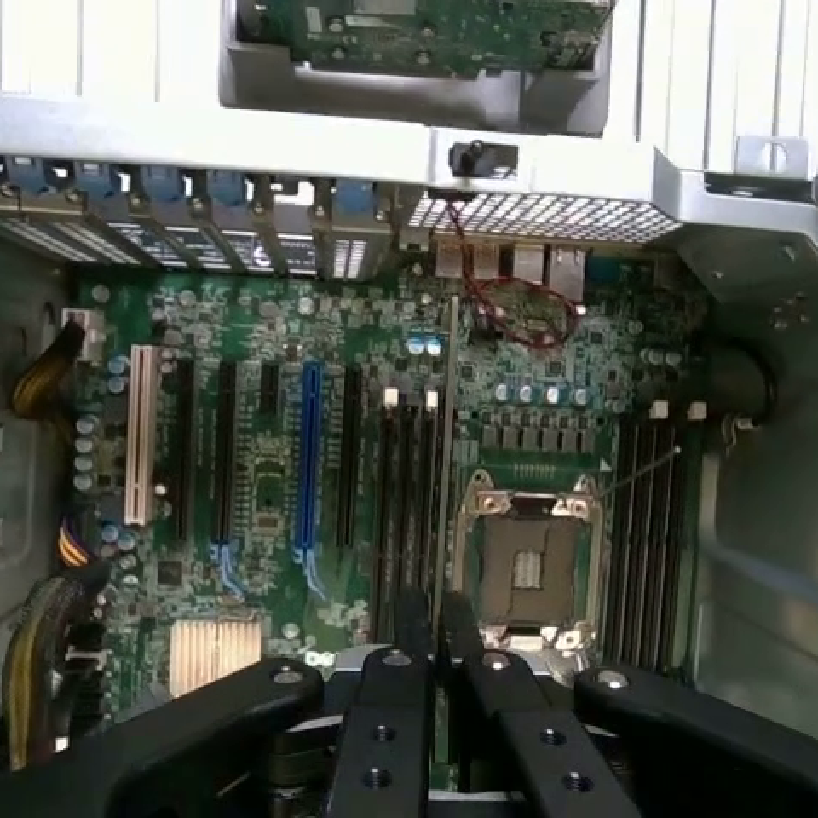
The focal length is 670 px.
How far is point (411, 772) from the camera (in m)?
0.077
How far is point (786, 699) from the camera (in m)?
0.290
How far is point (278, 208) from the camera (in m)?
0.229
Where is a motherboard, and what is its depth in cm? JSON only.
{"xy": [302, 450], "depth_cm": 33.4}
